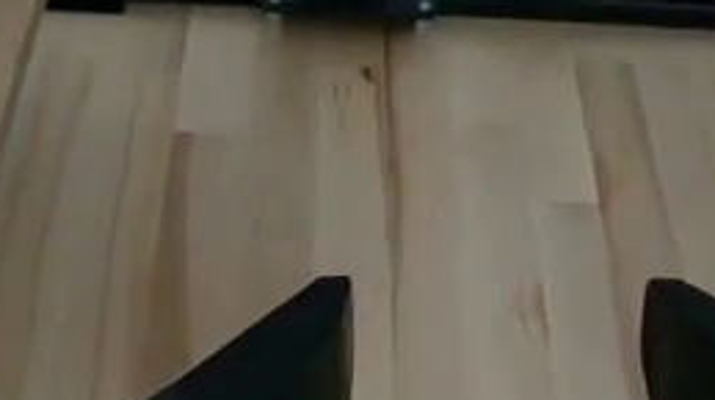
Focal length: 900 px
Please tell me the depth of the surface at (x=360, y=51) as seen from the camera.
0.643 meters.
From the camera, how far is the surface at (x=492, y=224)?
0.567 meters.
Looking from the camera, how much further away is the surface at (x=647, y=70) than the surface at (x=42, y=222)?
0.100 meters.
